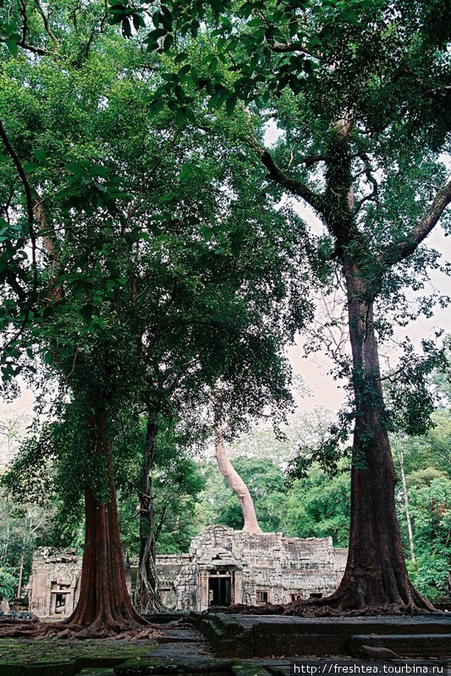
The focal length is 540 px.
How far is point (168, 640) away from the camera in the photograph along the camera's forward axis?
798cm

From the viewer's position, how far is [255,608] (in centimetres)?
970

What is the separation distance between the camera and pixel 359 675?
412cm

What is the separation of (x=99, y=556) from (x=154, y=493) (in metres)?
11.2

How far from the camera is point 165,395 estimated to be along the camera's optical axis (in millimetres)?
10273

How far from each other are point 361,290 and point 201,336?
3981 mm

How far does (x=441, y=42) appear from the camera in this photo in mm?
5535

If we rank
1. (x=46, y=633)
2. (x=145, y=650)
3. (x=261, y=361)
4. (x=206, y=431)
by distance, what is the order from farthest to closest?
(x=206, y=431) > (x=261, y=361) > (x=46, y=633) > (x=145, y=650)

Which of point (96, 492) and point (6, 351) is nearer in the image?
point (6, 351)

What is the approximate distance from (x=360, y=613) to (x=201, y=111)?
920 cm

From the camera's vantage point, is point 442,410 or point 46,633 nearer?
point 46,633

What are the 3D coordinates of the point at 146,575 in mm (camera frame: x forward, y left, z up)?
(15117, 2218, -6690)

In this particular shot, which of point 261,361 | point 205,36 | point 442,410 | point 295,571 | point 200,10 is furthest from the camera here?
point 442,410

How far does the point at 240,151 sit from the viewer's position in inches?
419

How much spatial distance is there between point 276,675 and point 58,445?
289 inches

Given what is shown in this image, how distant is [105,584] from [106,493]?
154 cm

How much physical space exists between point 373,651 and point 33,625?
6.20m

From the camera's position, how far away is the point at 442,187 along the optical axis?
11008mm

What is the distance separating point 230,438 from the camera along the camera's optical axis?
14844 mm

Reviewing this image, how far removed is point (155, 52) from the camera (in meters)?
10.9

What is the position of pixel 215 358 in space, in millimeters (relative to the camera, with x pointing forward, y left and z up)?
(12711, 241, -491)

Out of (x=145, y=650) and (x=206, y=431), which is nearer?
(x=145, y=650)

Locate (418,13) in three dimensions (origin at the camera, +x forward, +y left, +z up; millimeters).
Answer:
(6062, -2181, 3668)
